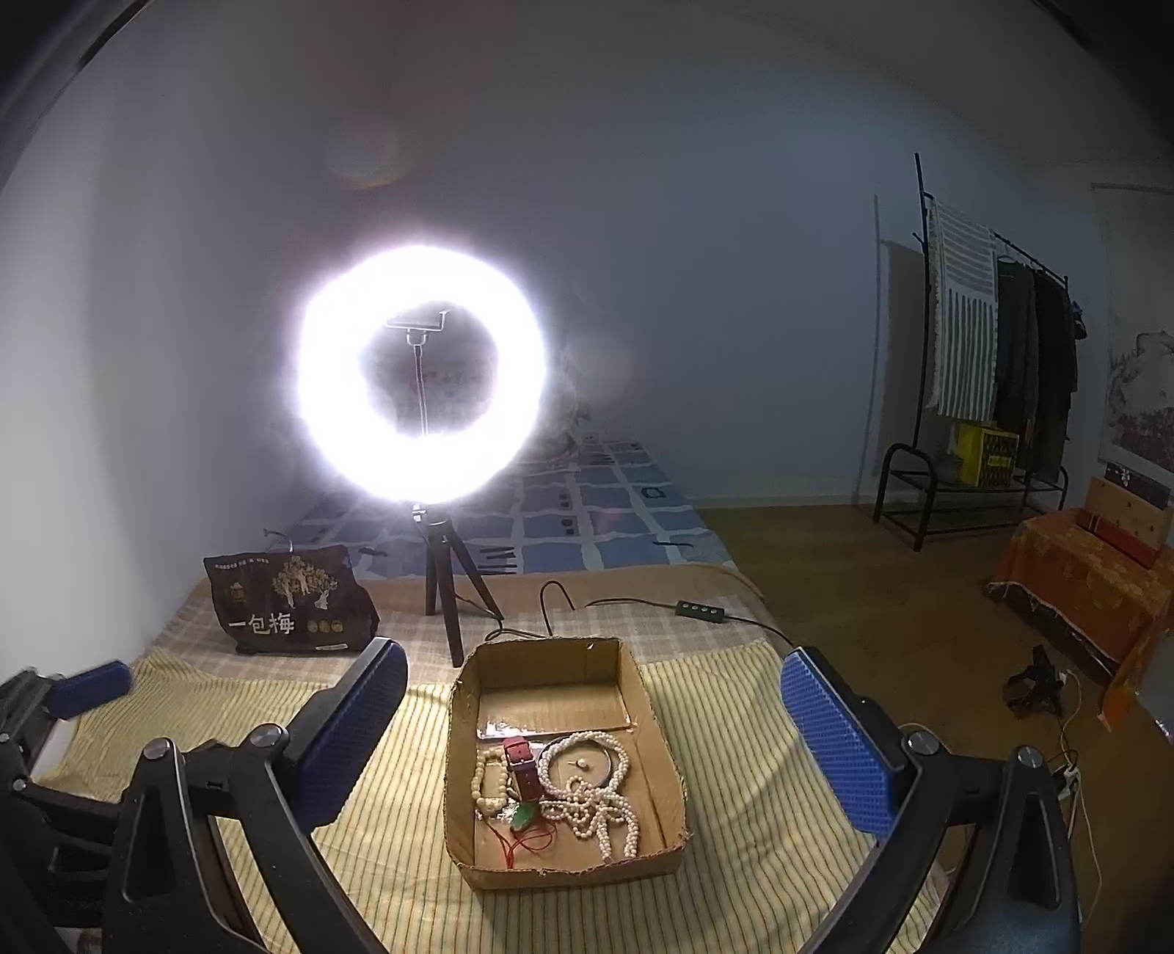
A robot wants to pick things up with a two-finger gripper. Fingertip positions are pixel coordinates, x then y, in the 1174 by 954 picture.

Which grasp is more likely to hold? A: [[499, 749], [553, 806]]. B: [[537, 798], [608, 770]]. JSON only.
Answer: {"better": "A", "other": "finger_hits_object"}

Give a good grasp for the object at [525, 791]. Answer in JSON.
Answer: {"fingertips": [[501, 783], [547, 770]]}

